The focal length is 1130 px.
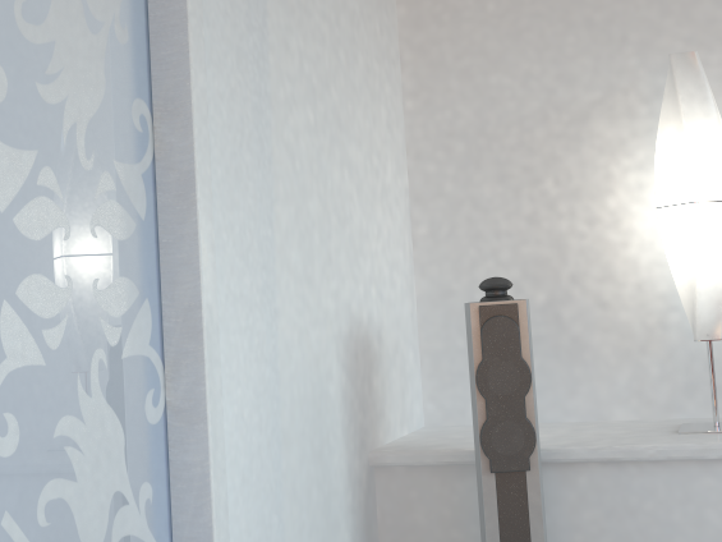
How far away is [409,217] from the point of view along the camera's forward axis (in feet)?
14.3

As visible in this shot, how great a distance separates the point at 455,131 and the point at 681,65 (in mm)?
944

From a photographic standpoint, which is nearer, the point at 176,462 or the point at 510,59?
the point at 176,462

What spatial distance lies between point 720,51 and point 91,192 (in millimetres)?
2484

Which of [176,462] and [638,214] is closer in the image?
[176,462]

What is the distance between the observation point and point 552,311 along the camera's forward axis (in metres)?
4.18

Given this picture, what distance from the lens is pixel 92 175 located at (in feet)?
8.07

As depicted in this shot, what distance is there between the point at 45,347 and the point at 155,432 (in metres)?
0.46

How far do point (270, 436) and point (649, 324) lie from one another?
1.66m

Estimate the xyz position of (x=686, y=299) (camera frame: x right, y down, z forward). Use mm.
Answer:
(1074, 95, 3712)

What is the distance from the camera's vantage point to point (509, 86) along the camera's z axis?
423 centimetres

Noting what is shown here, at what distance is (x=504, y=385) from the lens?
3.28 meters

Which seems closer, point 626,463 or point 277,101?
point 277,101

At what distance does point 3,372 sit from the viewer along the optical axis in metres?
2.14

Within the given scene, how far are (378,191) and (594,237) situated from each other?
2.67 feet

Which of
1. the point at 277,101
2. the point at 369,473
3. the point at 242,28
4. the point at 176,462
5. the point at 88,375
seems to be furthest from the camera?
the point at 369,473

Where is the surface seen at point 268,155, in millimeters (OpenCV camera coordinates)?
(-253, -320, 3125)

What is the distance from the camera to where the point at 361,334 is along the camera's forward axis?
3.74m

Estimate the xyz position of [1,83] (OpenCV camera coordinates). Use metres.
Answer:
(-0.69, -0.36, 2.18)

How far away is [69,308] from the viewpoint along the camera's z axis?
2355 mm

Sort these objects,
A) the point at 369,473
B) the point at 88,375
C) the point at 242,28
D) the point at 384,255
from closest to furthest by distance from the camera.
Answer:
the point at 88,375 < the point at 242,28 < the point at 369,473 < the point at 384,255

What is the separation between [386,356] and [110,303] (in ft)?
5.30

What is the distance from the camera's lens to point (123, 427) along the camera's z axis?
2.52 metres
